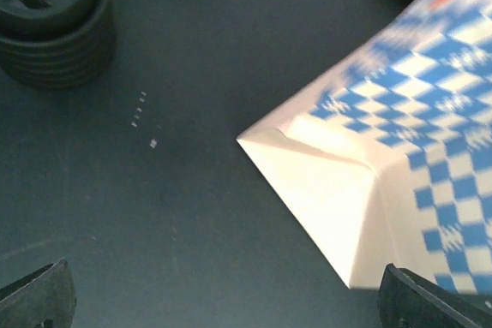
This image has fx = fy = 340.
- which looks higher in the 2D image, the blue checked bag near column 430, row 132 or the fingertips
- The blue checked bag near column 430, row 132 is higher in the 2D image.
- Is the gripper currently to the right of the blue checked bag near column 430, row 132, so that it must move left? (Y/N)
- N.
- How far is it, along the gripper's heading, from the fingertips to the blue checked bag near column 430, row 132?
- About 93 mm, forward only.
